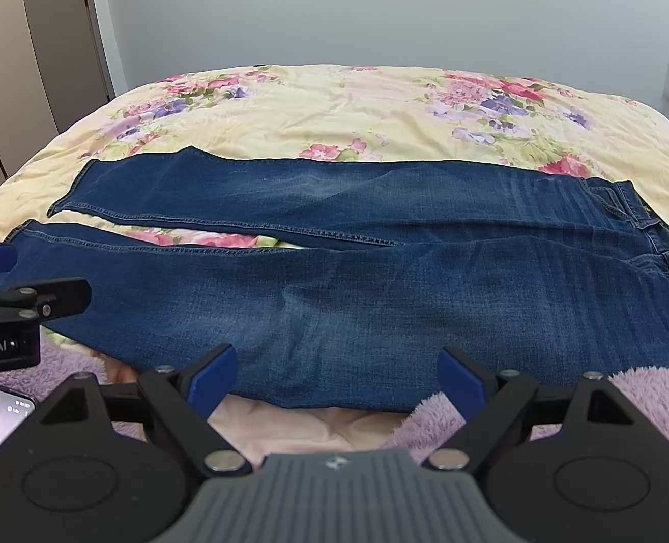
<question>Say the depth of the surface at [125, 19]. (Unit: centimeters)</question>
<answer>Looks like 211.8 cm.</answer>
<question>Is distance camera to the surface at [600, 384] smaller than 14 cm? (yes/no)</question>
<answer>Yes</answer>
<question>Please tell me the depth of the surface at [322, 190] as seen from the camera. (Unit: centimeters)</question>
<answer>Approximately 51.1 cm.</answer>
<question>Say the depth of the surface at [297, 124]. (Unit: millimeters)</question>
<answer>Depth: 673 mm.</answer>
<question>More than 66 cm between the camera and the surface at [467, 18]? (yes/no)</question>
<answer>Yes</answer>
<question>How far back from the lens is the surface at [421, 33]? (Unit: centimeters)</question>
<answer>Close to 169.6 cm.</answer>
